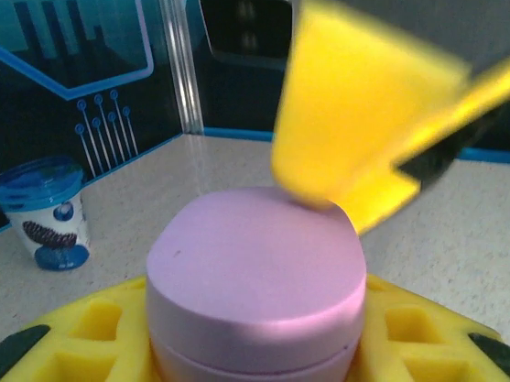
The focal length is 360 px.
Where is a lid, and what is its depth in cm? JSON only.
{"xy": [37, 184], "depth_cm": 36.8}
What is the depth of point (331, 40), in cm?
6.6
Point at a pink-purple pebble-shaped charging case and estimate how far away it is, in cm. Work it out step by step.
Pixel: (256, 285)
Endpoints: (147, 284), (364, 284)
Span in pixels = 364 − 147 = 217 px
Real span ≈ 3.5 cm
Distance from the camera = focal length × real span ÷ span in pixels = 360 × 3.5 ÷ 217 = 5.8 cm
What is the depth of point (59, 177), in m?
0.377
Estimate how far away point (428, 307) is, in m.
0.066
